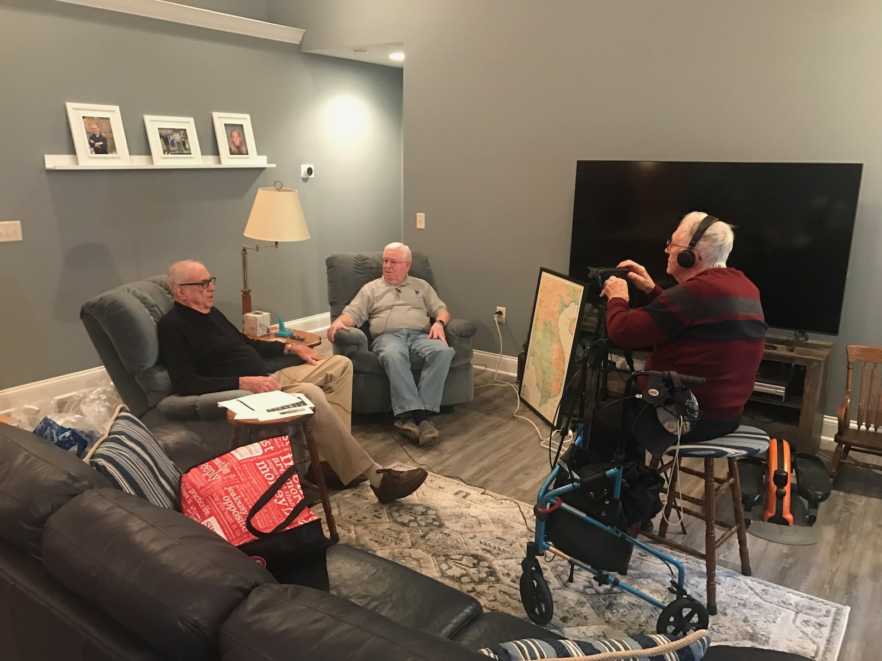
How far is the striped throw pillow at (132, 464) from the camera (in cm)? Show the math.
Edges: (98, 439), (180, 509)
Physical size ≈ 28.3 cm
Apparent size = √((180 - 98)² + (509 - 439)²) = 108 px
Focal length ≈ 690 px
Depth = focal length · physical size / apparent size = 690 · 28.3 / 108 = 180.8 cm
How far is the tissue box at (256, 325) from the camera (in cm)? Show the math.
Edges: (243, 324), (270, 324)
Physical size ≈ 15.4 cm
Apparent size = 270 - 243 = 27 px
Depth = focal length · physical size / apparent size = 690 · 15.4 / 27 = 393.6 cm
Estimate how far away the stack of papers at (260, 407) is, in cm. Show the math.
Edges: (217, 403), (314, 407)
Physical size ≈ 35.7 cm
Apparent size = √((314 - 217)² + (407 - 403)²) = 97 px
Depth = focal length · physical size / apparent size = 690 · 35.7 / 97 = 253.9 cm
